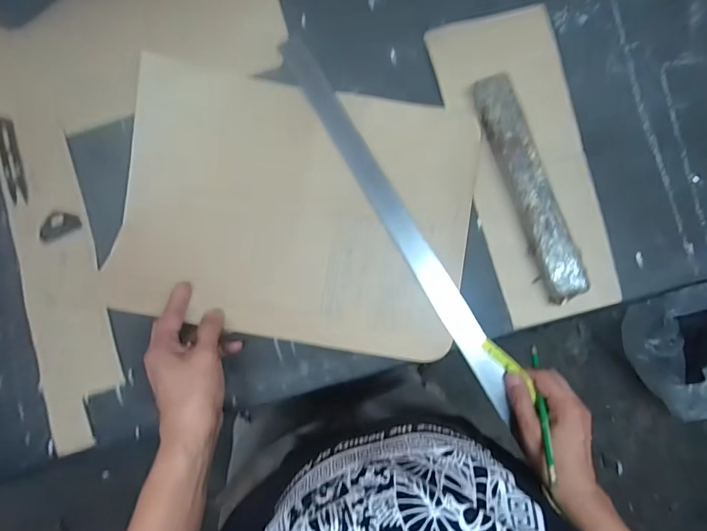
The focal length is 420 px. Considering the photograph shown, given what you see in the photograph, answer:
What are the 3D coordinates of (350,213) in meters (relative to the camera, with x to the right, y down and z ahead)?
(-0.001, -0.061, 0.500)

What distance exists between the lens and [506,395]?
0.458m

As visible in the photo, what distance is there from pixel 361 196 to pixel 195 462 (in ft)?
1.022

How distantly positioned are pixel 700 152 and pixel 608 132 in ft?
0.388

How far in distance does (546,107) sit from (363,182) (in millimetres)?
239

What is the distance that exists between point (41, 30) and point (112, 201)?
0.235 m

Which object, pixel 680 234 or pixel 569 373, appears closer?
pixel 680 234

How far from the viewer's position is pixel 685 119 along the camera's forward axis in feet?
1.569

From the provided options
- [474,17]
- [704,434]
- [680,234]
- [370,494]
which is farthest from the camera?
[704,434]

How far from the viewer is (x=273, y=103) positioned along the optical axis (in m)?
0.515

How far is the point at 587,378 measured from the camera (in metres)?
1.325

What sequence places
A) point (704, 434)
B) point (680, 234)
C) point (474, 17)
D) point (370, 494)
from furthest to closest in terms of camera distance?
1. point (704, 434)
2. point (474, 17)
3. point (680, 234)
4. point (370, 494)

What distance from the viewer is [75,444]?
0.495 meters

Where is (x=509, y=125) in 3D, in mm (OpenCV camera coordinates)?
(178, -159, 463)

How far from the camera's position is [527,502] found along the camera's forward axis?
28.3 centimetres

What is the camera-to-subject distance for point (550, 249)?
445 mm

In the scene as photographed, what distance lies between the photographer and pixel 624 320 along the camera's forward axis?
106.9 centimetres

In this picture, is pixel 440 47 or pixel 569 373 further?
pixel 569 373

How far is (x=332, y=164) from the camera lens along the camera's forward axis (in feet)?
1.659

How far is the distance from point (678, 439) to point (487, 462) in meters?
1.467

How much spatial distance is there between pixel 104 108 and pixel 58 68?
7.3cm

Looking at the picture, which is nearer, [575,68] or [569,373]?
[575,68]

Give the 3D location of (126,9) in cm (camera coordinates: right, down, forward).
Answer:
(-27.9, -31.8, 56.1)
